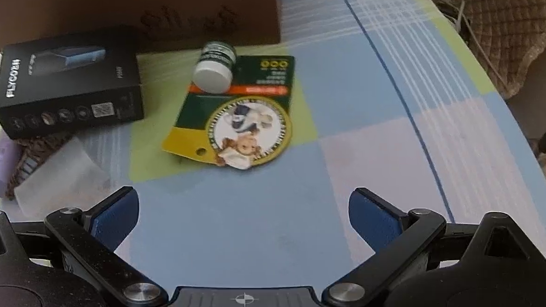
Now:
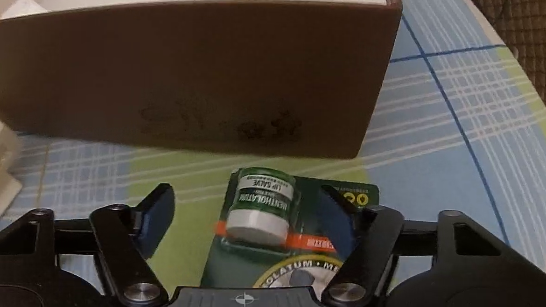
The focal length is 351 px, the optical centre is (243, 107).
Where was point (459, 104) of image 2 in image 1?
[360, 10]
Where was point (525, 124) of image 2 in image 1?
[417, 21]
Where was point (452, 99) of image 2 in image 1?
[355, 7]
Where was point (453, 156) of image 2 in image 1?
[353, 40]
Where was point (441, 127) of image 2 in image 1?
[343, 22]
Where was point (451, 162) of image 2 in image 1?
[351, 42]
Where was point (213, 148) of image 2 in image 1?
[188, 44]
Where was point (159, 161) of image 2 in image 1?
[153, 58]
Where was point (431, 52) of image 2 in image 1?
out of view
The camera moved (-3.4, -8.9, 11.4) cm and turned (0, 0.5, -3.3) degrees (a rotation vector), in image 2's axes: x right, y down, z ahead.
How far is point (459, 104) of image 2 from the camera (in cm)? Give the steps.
Same point in image 1: (360, 10)
Lens distortion: too large to triangulate
Estimated depth: about 21.6 cm
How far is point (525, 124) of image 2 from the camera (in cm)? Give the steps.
Same point in image 1: (417, 21)
Lens distortion: too large to triangulate
Estimated depth: about 19.7 cm
